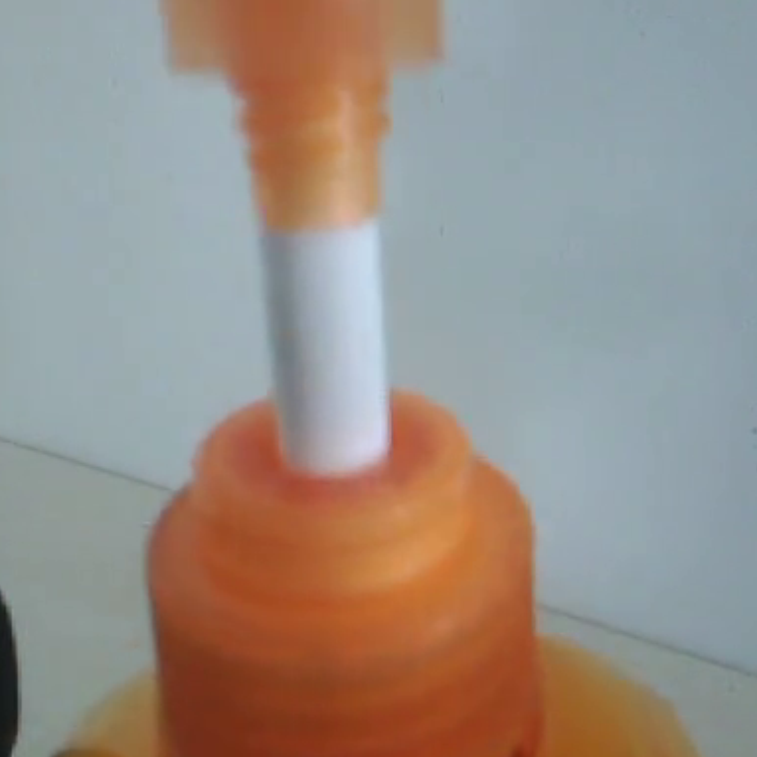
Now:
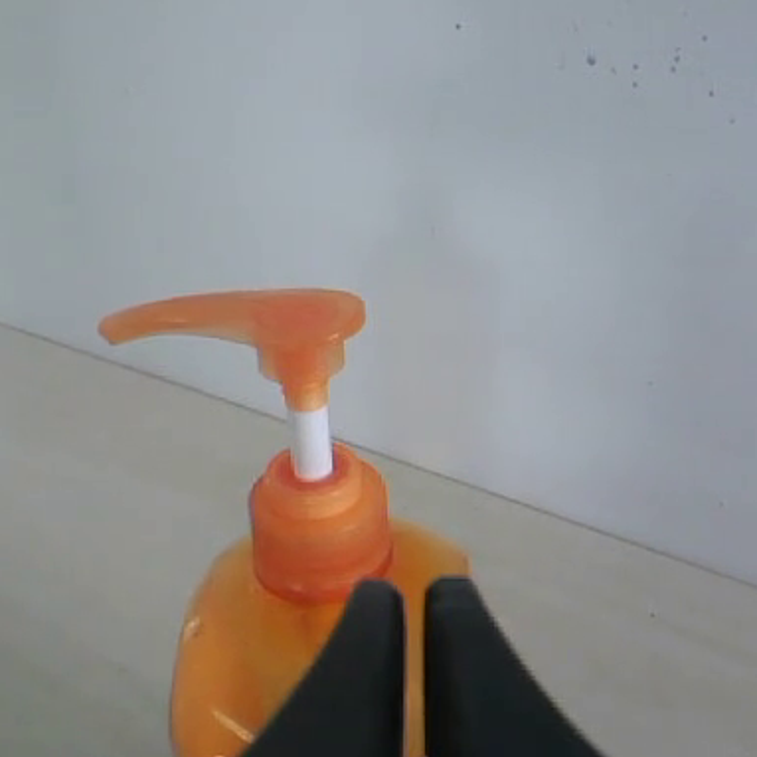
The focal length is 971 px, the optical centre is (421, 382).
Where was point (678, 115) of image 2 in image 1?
out of view
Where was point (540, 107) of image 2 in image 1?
[596, 39]
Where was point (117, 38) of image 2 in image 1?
[22, 13]
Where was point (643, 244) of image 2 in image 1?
[747, 222]
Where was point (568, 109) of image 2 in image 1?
[636, 37]
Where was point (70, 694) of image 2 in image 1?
out of view
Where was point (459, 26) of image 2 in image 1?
out of view
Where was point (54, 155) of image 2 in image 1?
out of view
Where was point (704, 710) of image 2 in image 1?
out of view
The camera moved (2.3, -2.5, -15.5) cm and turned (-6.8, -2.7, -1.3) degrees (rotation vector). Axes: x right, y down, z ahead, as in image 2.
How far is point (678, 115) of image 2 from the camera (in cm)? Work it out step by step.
Match in image 1: out of view, so can't triangulate
Estimated depth ≈ 45.3 cm
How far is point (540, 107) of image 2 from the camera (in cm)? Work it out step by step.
Match in image 1: (596, 39)
Lens distortion: small
With the camera's turn undone = (596, 39) rotated by (6.8, 2.7, 1.3) degrees = (664, -96)
Shift in y = -96 - 107 = -203 px
Pixels from centre = -96 - 382 = -478 px
Depth = (focal length * move down - pixels from centre * move ahead) / shift = (971 * (-2.5) - (-478) * (-15.5)) / (-203) = (-2427.5 - 7409) / (-203) = -9836.5 / (-203) = 48.5 cm
